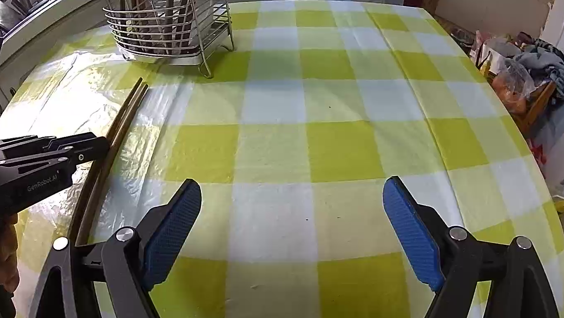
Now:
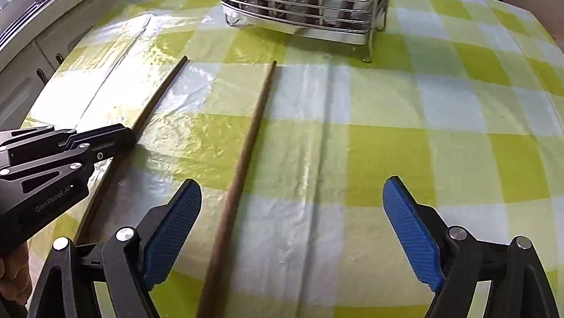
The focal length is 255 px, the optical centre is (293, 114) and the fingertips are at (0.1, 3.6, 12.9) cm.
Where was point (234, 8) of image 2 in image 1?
[123, 48]
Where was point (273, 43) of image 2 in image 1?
[149, 71]
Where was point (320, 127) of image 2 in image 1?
[159, 130]
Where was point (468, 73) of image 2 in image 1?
[304, 74]
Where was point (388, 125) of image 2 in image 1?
[208, 124]
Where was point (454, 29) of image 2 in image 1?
[309, 38]
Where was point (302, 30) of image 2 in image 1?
[162, 60]
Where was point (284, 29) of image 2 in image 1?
[150, 60]
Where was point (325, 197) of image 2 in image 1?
[152, 175]
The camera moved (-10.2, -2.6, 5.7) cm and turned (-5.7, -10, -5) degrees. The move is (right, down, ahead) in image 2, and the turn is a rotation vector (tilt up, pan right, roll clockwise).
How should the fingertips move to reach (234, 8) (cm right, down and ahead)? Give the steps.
Match in image 1: (123, 48)
Lens distortion: too large to triangulate
Depth by eye ≈ 22.7 cm
Right of the camera ≈ -5.7 cm
Down from the camera ≈ -10.3 cm
From the fingertips = (right, down, depth) - fingertips = (-5.7, -10.3, 22.7) - (0.1, 3.6, 12.9) = (-5.8, -13.9, 9.8) cm
Is that point where the fingertips would close? no
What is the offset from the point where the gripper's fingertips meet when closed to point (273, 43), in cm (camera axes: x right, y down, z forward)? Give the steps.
Match in image 1: (149, 71)
Lens distortion: too large to triangulate
Depth by eye ≈ 23.6 cm
Right of the camera ≈ -1.9 cm
Down from the camera ≈ -6.8 cm
From the fingertips = (right, down, depth) - fingertips = (-1.9, -6.8, 23.6) - (0.1, 3.6, 12.9) = (-2.0, -10.4, 10.7) cm
Is that point where the fingertips would close? no
